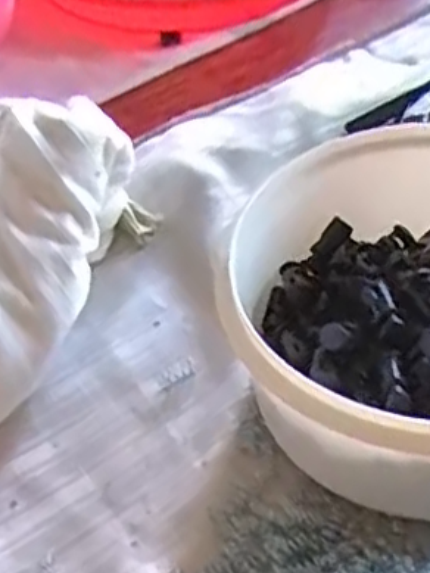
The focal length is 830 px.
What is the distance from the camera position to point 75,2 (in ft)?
2.19

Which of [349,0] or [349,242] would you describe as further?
[349,0]

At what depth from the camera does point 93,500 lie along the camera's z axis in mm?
336

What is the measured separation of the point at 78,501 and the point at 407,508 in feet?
0.43

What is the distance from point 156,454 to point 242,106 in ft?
0.81

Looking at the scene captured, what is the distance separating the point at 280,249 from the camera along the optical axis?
0.36m

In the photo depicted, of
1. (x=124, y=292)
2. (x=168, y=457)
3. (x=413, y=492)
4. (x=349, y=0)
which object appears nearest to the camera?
(x=413, y=492)

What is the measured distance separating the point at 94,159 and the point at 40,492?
153 mm

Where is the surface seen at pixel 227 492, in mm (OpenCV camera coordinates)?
(5, 82, 328)

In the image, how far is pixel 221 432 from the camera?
1.153 feet

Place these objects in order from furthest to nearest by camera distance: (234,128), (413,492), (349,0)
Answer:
(349,0) > (234,128) > (413,492)

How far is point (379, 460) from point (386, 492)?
0.03 m

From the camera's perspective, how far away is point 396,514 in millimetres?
309

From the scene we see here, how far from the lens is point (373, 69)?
0.53 meters

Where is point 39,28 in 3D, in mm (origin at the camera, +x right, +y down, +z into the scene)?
(-132, -193, 646)

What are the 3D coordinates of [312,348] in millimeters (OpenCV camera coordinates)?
(37, 24, 315)

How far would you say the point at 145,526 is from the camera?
328mm

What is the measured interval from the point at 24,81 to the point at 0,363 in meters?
0.35

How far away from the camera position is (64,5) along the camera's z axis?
0.66m

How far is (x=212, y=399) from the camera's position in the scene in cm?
36.5

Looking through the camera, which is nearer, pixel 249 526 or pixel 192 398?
pixel 249 526

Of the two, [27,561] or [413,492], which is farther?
[27,561]
